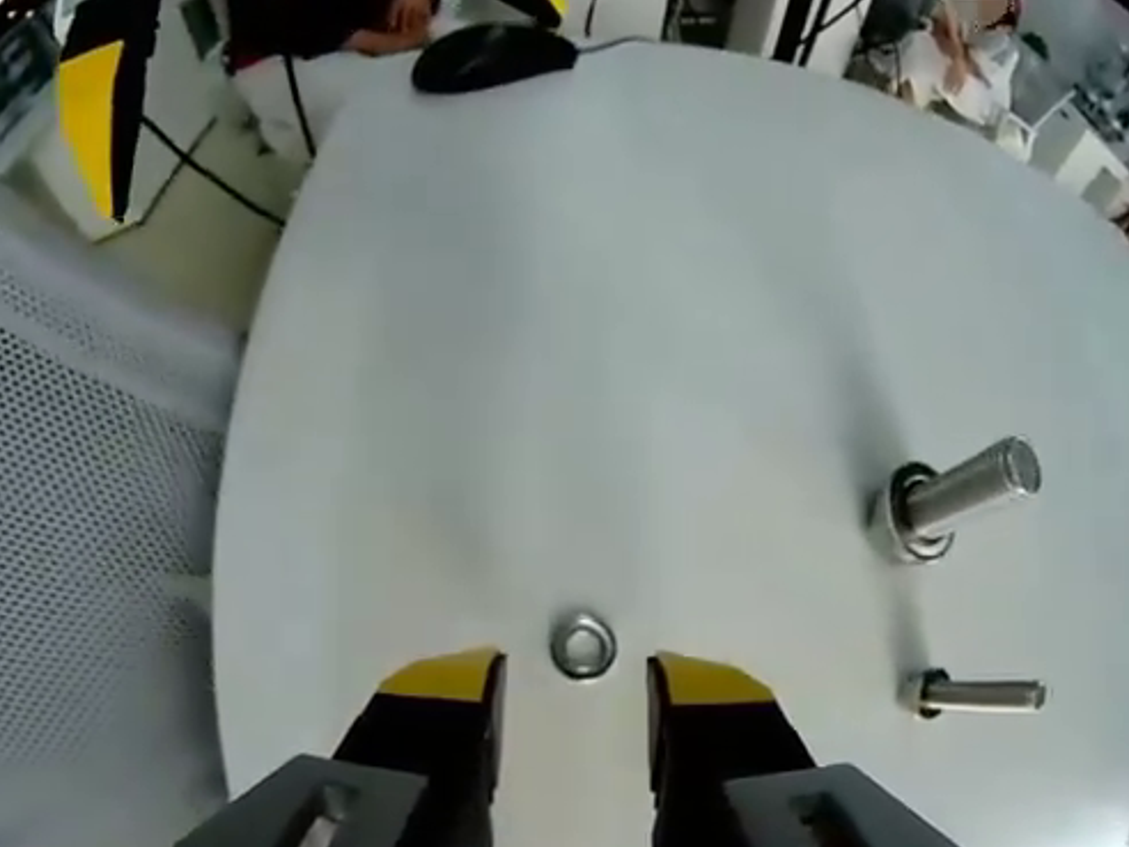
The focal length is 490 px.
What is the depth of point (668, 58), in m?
0.273
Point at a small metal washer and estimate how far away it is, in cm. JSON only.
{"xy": [586, 643], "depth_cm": 13.6}
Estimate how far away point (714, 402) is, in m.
0.166
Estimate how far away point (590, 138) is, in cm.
22.4
